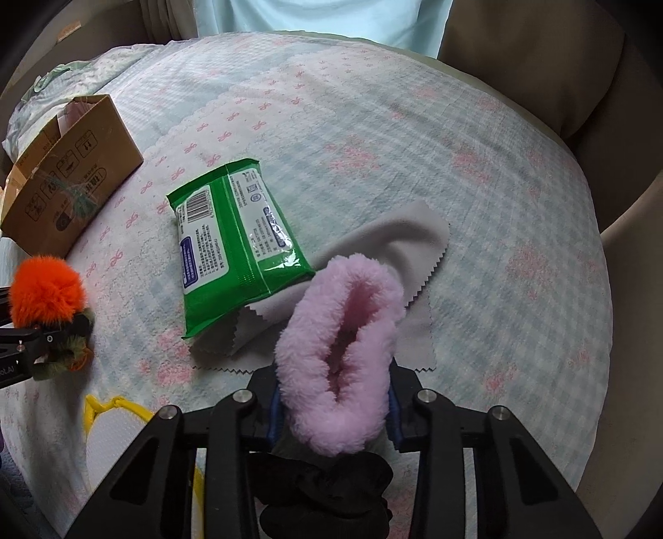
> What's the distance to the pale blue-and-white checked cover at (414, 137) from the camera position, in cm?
20.3 centimetres
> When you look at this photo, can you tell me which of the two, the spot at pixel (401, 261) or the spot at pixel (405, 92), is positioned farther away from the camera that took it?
the spot at pixel (405, 92)
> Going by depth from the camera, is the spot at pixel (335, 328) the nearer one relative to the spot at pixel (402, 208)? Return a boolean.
true
